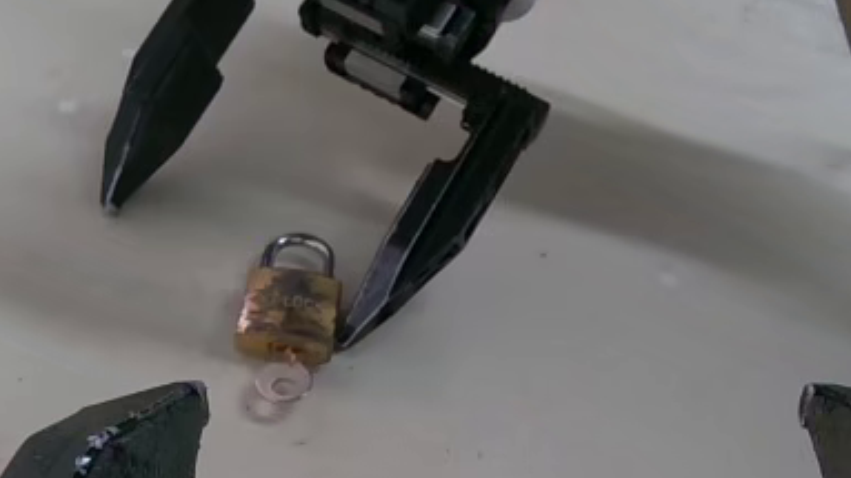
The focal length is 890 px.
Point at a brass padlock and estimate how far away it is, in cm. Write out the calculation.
Position in the image: (294, 303)
Edges: (246, 291), (339, 305)
Size in the image = sqrt((339 - 246)^2 + (305 - 291)^2) = 94 px
True size ≈ 2.3 cm
Distance from the camera = focal length * true size / size in the image = 890 * 2.3 / 94 = 21.8 cm
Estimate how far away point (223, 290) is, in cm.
22.6
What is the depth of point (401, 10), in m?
0.202
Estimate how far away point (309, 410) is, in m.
0.205
